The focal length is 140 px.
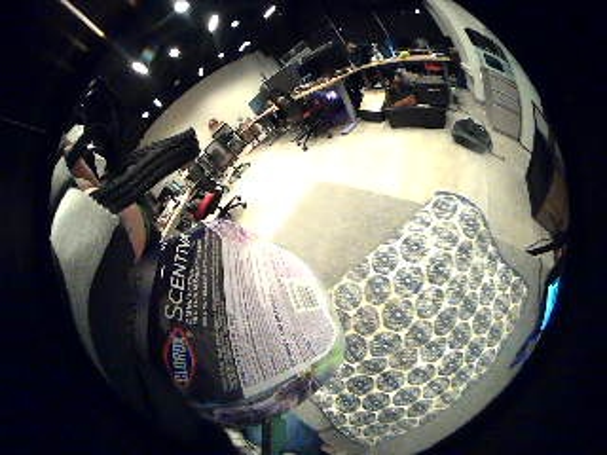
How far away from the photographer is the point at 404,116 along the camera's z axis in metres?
0.973

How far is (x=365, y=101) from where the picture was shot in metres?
1.343

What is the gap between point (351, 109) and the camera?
1.464 m

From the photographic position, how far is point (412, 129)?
1.014 meters

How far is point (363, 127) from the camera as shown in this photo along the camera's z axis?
1.413 m

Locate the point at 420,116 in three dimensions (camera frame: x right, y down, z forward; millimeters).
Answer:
(997, -914, 863)

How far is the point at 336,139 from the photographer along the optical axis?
60.21 inches

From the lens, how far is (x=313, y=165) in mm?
1399

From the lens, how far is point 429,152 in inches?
31.86

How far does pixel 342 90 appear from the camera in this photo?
1.302 meters

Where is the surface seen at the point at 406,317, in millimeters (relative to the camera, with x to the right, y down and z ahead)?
(113, 113, 121)
